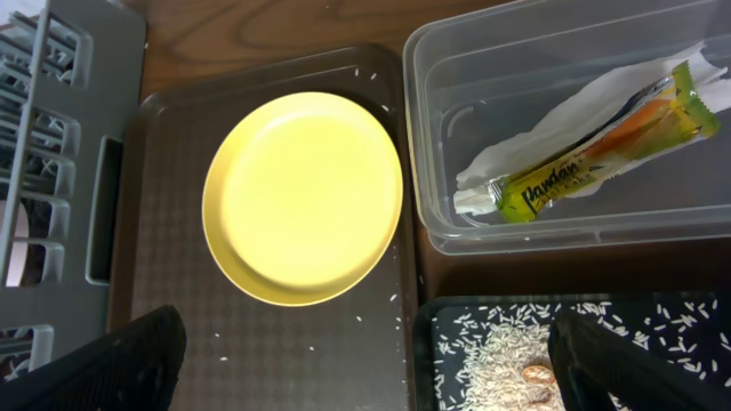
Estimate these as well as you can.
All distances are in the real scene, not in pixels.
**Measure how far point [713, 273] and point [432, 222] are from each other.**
Approximately 0.186 m.

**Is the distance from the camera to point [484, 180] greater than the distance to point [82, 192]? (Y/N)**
N.

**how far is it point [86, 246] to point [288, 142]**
Approximately 0.217 m.

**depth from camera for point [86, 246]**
Approximately 0.350 m.

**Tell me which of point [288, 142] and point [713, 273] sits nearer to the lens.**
Point [713, 273].

